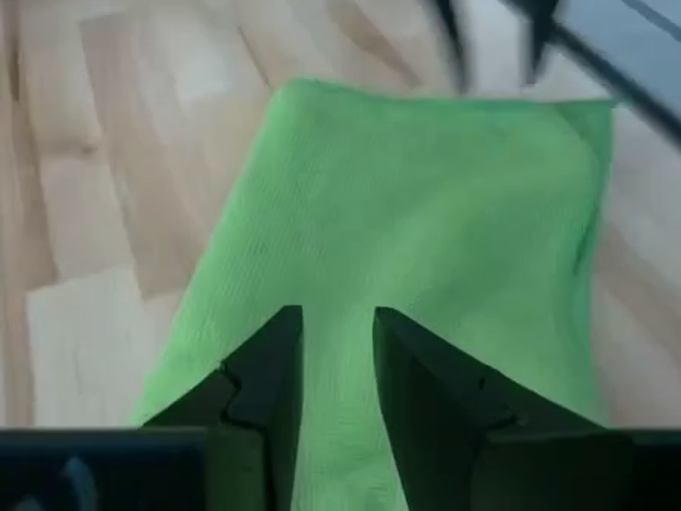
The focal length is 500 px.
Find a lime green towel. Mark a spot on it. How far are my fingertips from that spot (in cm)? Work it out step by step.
Where the fingertips would meet: pixel (340, 327), depth ≈ 11.0 cm
Lime green towel: pixel (414, 203), depth ≈ 22.2 cm
Ahead = object depth − fingertip depth = 22.2 − 11.0 = 11.2 cm
Right of the fingertips ≈ 4.4 cm
Down from the fingertips ≈ -3.6 cm
Distance = √(ahead² + right² + down²) = √(11.2² + 4.4² + (-3.6)²) = 12.6 cm
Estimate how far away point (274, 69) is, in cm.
28.5
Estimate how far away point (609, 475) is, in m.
0.038
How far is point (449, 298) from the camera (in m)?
0.194
